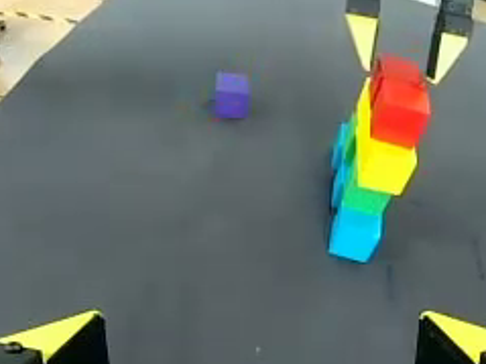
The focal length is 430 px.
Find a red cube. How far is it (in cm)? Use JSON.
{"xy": [401, 106], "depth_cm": 24.8}
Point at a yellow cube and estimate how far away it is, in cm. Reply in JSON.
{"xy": [383, 167], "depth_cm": 26.4}
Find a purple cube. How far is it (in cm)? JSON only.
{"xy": [230, 86], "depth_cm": 38.4}
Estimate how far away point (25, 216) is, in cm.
28.0
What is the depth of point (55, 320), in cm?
23.2
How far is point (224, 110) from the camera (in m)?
0.392
